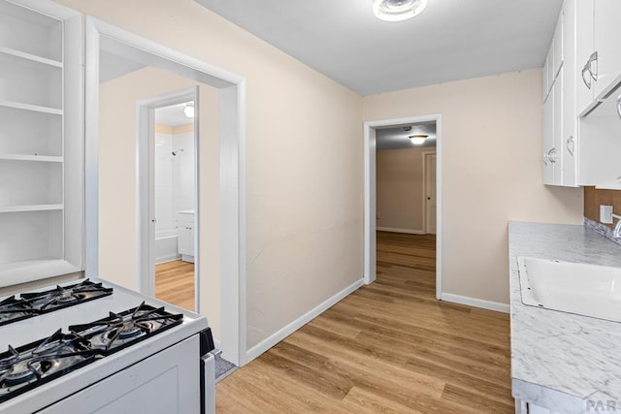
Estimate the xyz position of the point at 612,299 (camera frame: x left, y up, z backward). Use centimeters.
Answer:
(-135, -41, -139)

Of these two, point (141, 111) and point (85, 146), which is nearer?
point (85, 146)

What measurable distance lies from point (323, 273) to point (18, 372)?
105 inches

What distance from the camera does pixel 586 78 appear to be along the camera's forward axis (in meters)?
1.25

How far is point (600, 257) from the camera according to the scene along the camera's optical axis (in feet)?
5.52

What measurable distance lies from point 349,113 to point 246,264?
225 centimetres

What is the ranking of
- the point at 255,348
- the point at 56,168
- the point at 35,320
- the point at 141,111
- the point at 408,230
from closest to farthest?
1. the point at 35,320
2. the point at 56,168
3. the point at 255,348
4. the point at 141,111
5. the point at 408,230

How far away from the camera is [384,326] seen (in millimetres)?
2863

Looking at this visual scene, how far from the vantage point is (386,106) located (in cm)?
374

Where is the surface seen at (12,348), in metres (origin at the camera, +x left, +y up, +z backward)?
(0.74, -0.35, -0.77)

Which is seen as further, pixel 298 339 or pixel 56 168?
pixel 298 339

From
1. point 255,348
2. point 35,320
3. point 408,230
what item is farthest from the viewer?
point 408,230

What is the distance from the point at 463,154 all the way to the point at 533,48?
3.63ft

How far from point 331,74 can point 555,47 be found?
1.78 m

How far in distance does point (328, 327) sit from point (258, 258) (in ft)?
3.36

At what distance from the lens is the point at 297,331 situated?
9.09 ft

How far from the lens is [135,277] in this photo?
299 centimetres

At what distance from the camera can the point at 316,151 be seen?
3.05 meters

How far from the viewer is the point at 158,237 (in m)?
5.25

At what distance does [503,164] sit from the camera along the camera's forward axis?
10.2ft

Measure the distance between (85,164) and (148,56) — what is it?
71cm

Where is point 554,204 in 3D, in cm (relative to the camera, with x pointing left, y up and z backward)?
(-229, 3, -291)

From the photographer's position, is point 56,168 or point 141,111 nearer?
point 56,168
